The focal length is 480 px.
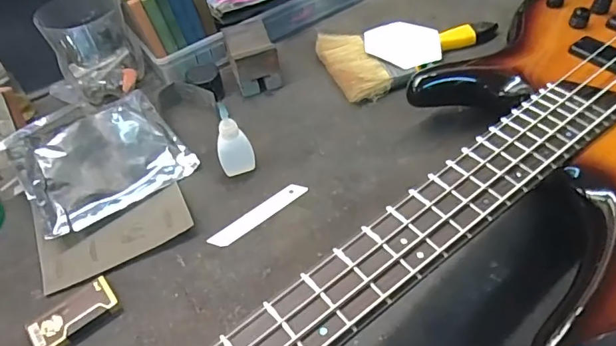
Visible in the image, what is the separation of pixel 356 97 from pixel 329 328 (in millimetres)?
320

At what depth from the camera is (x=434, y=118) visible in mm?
527

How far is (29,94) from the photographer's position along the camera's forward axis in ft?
1.957

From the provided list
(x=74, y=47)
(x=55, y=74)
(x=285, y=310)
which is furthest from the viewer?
(x=55, y=74)

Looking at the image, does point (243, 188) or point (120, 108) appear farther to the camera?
point (120, 108)

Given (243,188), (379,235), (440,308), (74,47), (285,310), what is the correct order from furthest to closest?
(74,47) → (243,188) → (440,308) → (379,235) → (285,310)

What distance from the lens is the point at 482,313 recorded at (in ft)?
1.249

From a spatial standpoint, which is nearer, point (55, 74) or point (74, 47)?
point (74, 47)

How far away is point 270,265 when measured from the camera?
424 millimetres

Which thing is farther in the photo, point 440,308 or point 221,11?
point 221,11

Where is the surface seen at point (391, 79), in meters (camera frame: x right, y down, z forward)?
(0.096, -0.108, 0.555)

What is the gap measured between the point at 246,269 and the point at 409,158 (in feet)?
0.658

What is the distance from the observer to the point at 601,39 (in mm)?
497

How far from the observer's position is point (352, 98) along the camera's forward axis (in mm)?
551

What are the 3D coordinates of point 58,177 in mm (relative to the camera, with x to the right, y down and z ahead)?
(-255, 5, 492)

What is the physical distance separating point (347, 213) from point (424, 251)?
0.455 feet

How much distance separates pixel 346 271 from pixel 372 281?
1.8 cm

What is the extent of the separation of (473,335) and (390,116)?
0.256m

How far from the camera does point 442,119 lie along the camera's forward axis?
52.3cm

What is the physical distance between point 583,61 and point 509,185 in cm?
20.2

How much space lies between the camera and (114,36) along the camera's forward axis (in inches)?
21.45

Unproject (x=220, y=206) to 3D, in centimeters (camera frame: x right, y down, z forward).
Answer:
(-8.5, 3.3, 47.1)

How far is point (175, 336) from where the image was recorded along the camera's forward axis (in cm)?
38.8
